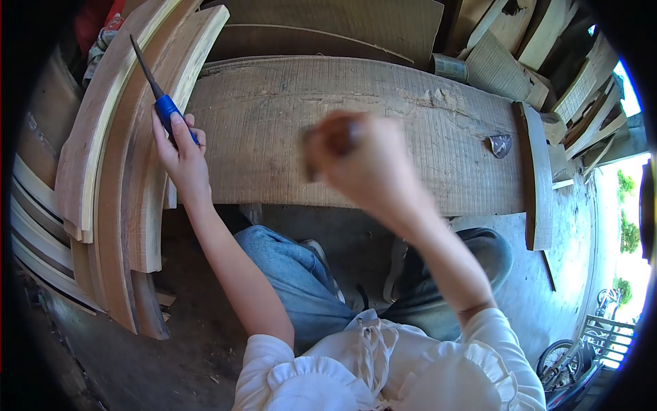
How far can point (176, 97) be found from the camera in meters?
0.218

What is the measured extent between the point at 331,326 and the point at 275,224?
1.221 ft

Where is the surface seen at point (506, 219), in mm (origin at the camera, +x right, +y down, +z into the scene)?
(811, 32, 730)

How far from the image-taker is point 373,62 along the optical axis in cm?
35.2

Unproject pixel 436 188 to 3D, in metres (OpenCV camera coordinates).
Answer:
(0.195, -0.045, 0.359)

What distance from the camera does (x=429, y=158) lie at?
1.176ft

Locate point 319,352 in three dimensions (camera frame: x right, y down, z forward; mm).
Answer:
(-19, 212, 266)

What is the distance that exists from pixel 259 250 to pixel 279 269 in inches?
1.71

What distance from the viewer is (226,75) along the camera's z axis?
1.075 ft

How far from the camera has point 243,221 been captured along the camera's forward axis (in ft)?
1.580

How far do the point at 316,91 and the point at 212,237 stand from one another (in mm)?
305

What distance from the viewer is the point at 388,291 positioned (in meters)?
0.636

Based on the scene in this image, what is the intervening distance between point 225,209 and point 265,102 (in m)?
0.255

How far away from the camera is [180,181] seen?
0.184 m

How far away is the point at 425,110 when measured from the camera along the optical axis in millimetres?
361

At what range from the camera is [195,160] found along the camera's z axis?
18.8 cm

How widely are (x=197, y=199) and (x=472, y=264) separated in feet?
1.034
